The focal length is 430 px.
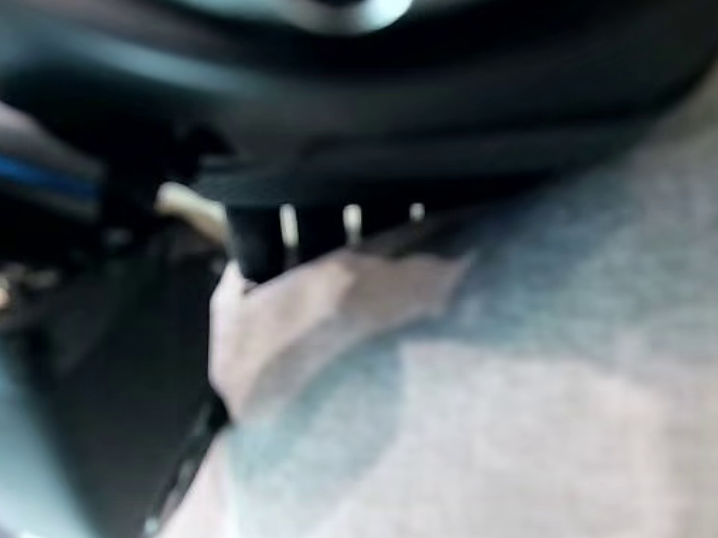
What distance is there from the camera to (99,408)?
5.8cm

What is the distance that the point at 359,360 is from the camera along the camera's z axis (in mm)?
88

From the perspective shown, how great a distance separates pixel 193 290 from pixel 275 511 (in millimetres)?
51

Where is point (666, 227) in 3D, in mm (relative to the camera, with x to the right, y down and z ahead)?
(50, -7, 68)

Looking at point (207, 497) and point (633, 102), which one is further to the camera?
point (207, 497)

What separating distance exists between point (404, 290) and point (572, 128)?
4.1 cm

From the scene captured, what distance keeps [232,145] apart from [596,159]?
0.06 metres

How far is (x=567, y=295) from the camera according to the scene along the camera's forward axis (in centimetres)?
7.1

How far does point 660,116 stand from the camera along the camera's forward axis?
0.07m

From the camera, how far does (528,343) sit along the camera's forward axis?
0.07m

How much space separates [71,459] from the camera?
0.189 feet

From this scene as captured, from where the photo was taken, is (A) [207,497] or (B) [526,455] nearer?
(B) [526,455]

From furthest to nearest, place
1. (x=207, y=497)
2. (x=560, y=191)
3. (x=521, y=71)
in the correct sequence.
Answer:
(x=207, y=497), (x=560, y=191), (x=521, y=71)

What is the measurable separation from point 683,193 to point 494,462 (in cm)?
5.4

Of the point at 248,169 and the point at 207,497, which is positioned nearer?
the point at 248,169

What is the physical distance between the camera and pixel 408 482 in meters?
0.07

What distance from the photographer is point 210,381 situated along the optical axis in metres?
0.09

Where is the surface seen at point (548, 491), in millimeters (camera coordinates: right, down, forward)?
(30, 35, 65)

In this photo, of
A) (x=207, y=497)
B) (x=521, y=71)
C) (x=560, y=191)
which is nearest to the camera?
(x=521, y=71)

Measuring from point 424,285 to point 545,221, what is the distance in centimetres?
2.5

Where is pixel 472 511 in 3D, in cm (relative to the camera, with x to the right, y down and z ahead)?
(1.9, 4.0, 6.8)

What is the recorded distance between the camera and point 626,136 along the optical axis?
67 millimetres

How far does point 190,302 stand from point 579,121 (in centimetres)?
6.5
